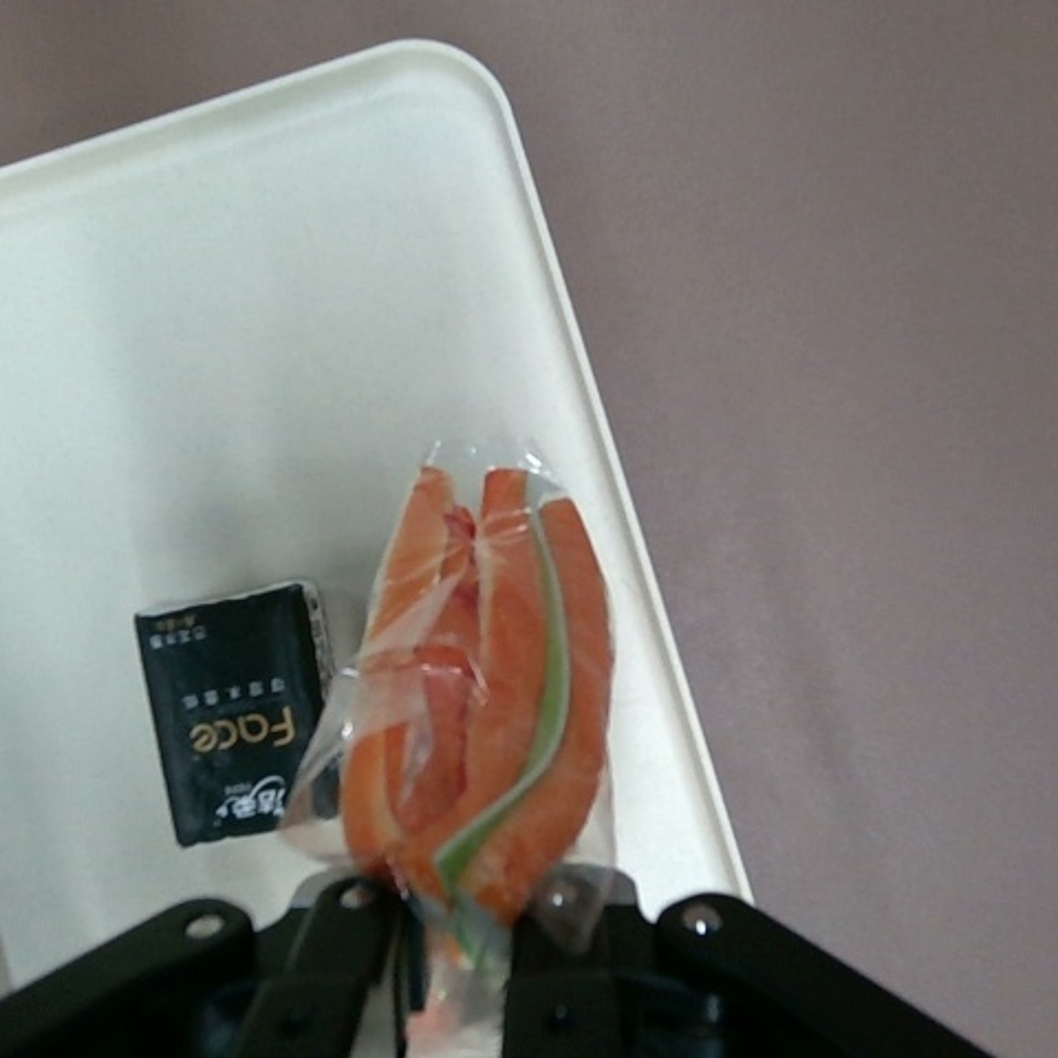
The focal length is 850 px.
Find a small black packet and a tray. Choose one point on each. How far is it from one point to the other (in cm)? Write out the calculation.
Small black packet: at (239, 710), depth ~ 25.7 cm
Tray: at (87, 397), depth ~ 29.0 cm
Offset in the image plane ~ 11.9 cm
Depth offset = 29.0 - 25.7 = 3.3 cm
Total distance = sqrt(offset in the image plane**2 + depth offset**2) = sqrt(11.9**2 + 3.3**2) = 12.3 cm
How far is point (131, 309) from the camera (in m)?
0.291
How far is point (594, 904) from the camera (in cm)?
10.4
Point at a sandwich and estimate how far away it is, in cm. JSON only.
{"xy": [488, 682], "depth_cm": 13.0}
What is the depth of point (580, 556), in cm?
15.0
